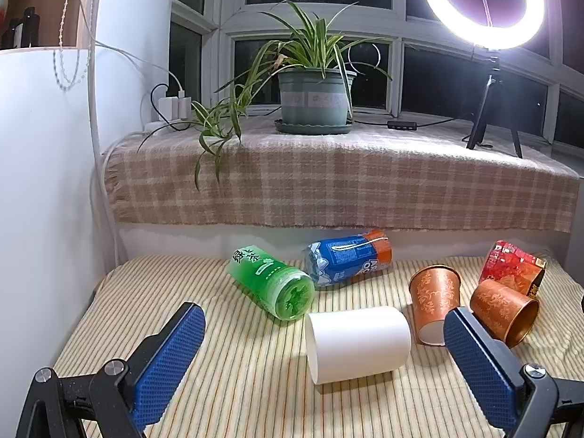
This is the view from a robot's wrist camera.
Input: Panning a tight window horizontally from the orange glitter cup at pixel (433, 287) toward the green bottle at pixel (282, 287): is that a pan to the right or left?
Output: left
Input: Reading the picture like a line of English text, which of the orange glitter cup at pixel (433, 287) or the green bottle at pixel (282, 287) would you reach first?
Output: the green bottle
